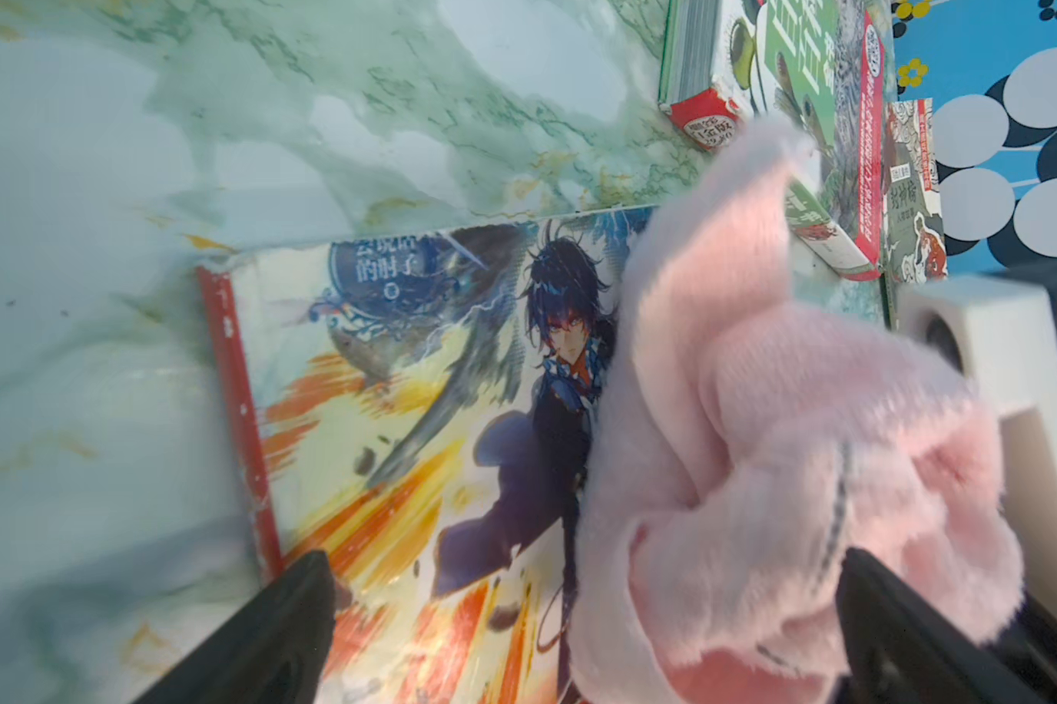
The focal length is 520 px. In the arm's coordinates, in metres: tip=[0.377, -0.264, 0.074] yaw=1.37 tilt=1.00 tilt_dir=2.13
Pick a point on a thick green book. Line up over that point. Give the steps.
Thick green book: at (803, 34)
Where the gripper would land: (447, 531)
Offset right in the picture ≈ 0.204 m
Offset up in the picture ≈ 0.206 m
Picture right, in the arm's axes = (cos(yaw), sin(yaw)) = (cos(1.37), sin(1.37)) = (0.199, 0.980)
Picture up, in the arm's axes = (-sin(yaw), cos(yaw)) = (-0.980, 0.199)
Move = offset right × picture right + offset up × picture up = 0.204 × (0.199, 0.980) + 0.206 × (-0.980, 0.199) = (-0.161, 0.241) m
Target = tip + move = (0.377, -0.264) + (-0.161, 0.241) = (0.216, -0.023) m
Distance to move = √((-0.161)² + 0.241²) = 0.290 m
Already lined up (within 0.02 m)? 0.290 ≥ 0.02, so no
